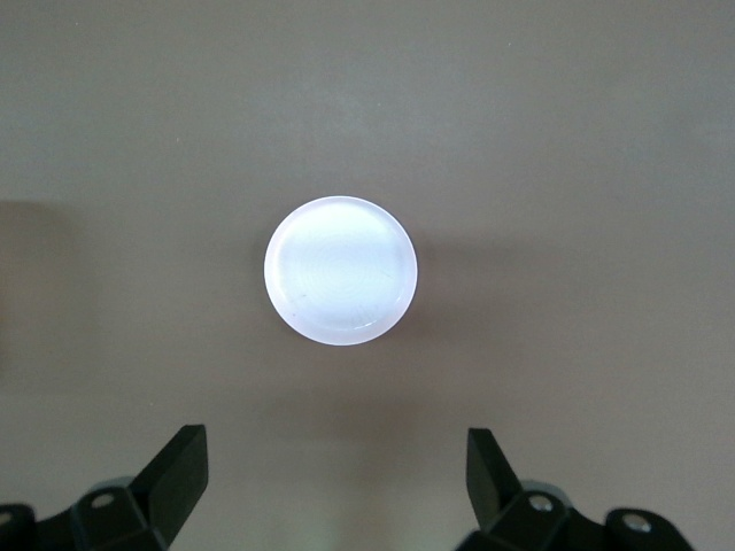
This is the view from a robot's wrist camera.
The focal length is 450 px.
what is distance of the pink plate near (341,270) to the camera
I need it in mm.
Answer:
545mm
In this picture, how far from the camera is the surface at (383,336)? I need it in mm.
Answer:
571mm
How far back from the lens is the surface at (342,509)? I need it in mm.
Answer:
625mm
camera to the surface at (600,154) longer than camera to the surface at (478,509)? (Y/N)
Answer:
Y
Determine the distance from the pink plate near (341,270) to the surface at (342,509). I need it in mm.
Answer:
346mm
